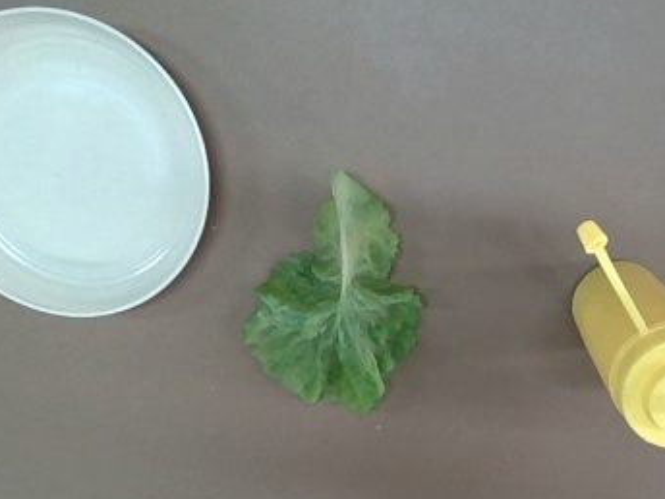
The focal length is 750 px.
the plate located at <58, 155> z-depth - 50.3 cm.
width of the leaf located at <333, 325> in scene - 10.9 cm.
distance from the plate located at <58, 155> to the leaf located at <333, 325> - 21.8 cm.
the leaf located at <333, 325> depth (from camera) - 52.2 cm.
